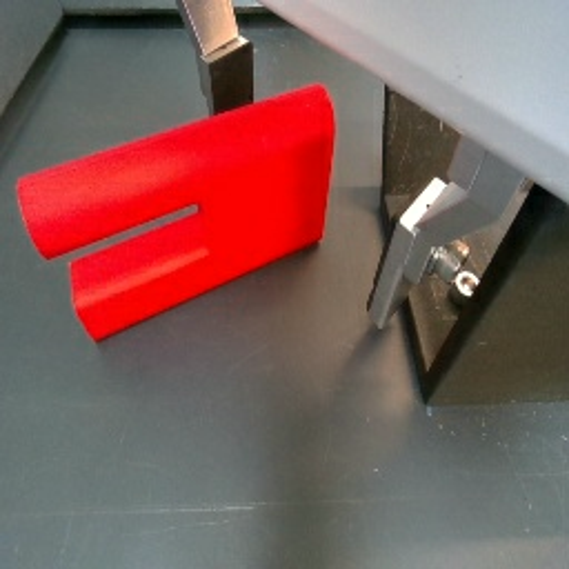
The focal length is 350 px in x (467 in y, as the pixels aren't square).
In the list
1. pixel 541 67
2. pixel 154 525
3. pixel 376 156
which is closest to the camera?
pixel 541 67

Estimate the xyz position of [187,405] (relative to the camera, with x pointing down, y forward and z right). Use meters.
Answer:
(0.032, 0.125, -0.032)

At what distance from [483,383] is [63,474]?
0.141 m

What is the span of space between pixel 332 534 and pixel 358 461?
20 mm

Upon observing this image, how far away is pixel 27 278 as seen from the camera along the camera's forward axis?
15.0cm

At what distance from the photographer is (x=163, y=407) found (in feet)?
0.408

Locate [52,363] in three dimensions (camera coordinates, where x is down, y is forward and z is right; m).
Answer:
(0.022, 0.132, -0.086)

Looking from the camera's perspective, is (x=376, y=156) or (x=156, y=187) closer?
(x=156, y=187)

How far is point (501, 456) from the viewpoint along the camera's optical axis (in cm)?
11.8

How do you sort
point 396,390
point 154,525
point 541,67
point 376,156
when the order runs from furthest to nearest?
point 376,156 → point 396,390 → point 154,525 → point 541,67

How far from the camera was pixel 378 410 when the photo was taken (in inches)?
4.92

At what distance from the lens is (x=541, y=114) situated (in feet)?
0.177

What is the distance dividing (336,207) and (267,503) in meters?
0.107

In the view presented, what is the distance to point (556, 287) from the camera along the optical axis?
0.083m

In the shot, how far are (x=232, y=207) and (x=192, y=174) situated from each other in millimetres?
19

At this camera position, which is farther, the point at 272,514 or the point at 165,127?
the point at 165,127

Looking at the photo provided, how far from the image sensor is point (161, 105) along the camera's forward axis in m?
0.212

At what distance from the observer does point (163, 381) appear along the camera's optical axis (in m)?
0.129

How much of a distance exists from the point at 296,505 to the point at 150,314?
0.077m

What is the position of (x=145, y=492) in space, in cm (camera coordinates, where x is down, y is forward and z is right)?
(5.0, 11.1, -4.3)

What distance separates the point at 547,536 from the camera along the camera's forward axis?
0.351 feet

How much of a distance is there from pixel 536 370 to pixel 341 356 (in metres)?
0.064
